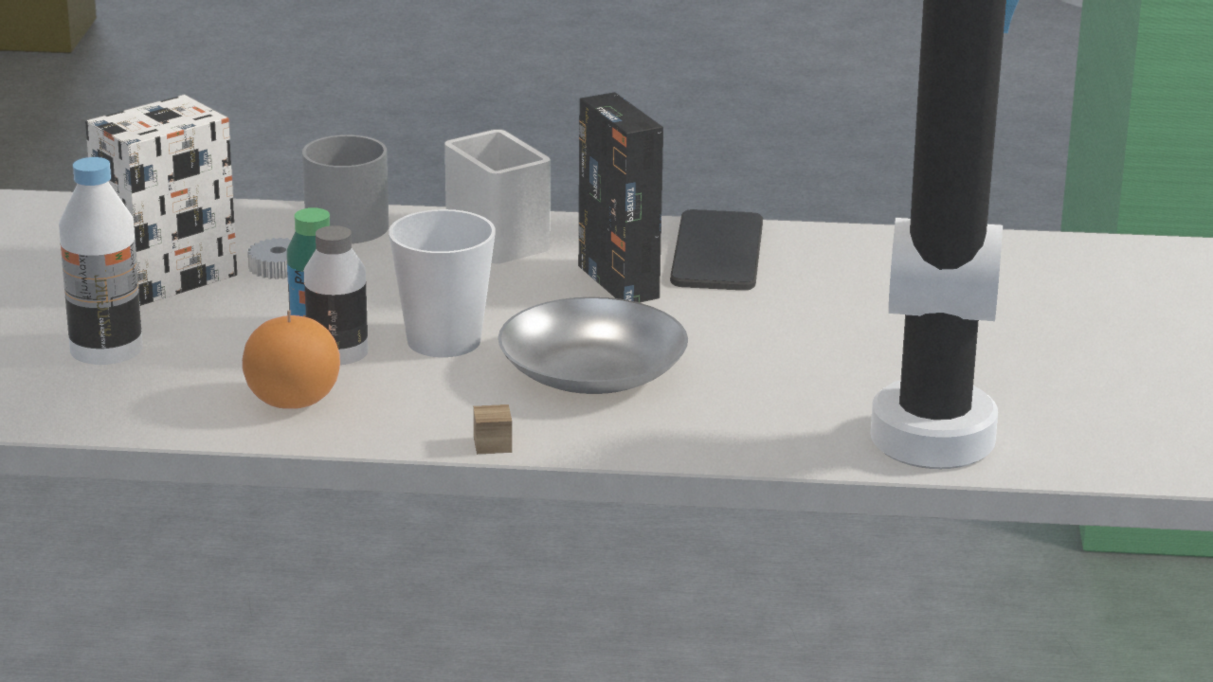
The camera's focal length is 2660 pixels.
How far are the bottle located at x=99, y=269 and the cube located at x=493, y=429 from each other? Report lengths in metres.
0.37 m.
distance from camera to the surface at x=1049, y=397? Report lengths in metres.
2.21 m.
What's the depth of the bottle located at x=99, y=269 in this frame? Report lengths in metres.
2.21 m.
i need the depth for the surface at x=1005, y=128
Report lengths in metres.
4.61 m.
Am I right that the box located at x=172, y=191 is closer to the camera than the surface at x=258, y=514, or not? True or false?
True.
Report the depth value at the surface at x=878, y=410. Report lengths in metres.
2.12 m.
